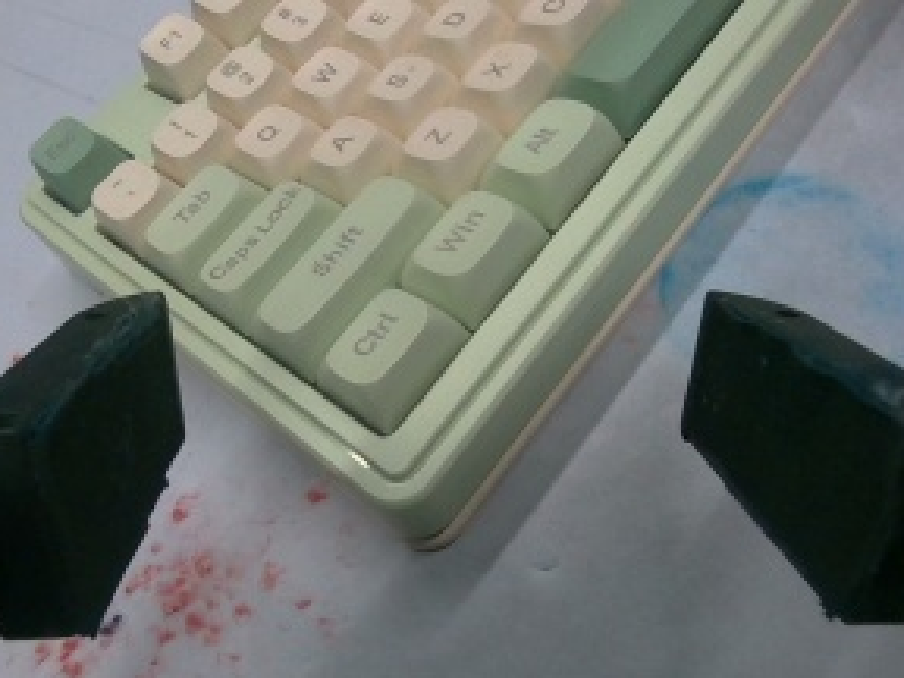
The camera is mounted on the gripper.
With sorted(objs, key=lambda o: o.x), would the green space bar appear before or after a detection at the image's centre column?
After
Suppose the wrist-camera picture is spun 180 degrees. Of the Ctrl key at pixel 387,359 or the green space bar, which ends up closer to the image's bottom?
The green space bar
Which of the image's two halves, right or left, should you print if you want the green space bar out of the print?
Left
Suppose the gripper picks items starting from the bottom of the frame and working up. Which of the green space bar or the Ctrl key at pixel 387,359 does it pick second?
The green space bar
